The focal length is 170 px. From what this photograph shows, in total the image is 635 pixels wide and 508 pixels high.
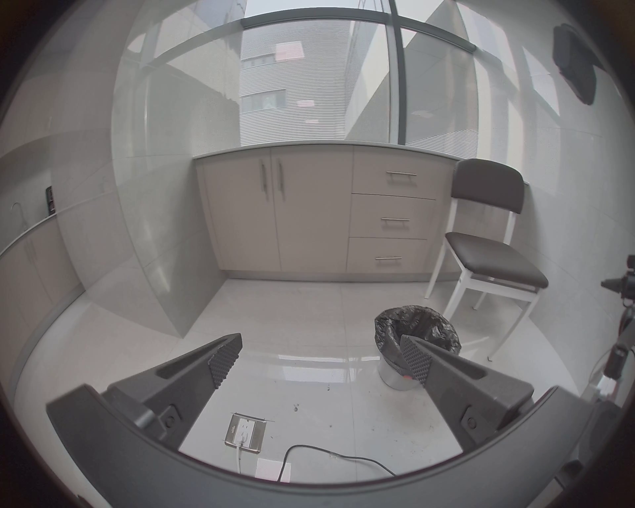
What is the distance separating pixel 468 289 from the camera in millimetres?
936

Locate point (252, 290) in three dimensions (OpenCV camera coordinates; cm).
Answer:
(-39.9, 22.6, 101.6)

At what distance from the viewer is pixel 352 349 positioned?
662mm

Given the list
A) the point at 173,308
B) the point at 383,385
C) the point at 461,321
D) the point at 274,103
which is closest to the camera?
the point at 383,385

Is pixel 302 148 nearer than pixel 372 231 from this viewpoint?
Yes

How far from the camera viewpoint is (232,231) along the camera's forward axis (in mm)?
887

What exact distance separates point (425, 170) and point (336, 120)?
739 millimetres

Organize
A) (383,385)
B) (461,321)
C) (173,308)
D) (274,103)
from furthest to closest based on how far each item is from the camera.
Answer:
(274,103) → (461,321) → (173,308) → (383,385)

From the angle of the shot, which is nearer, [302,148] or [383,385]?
[383,385]

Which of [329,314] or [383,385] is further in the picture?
[329,314]

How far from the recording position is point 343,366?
59.1cm

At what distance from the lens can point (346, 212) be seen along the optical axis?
2.681 ft

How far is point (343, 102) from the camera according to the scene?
0.946 meters

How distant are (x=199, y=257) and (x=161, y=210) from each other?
1.119 ft

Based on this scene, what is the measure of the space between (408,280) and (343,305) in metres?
0.504

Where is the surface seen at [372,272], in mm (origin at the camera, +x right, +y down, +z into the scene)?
(328, 108, 976)

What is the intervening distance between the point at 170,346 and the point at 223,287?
495 millimetres

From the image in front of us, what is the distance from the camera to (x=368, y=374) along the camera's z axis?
55.2 cm

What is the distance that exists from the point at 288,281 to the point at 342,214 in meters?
0.563

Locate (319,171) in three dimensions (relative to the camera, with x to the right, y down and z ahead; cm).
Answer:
(1.4, -37.7, 73.3)

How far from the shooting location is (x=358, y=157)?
2.276 feet

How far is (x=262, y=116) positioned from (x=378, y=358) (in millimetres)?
1646

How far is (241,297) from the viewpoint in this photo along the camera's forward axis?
0.951m
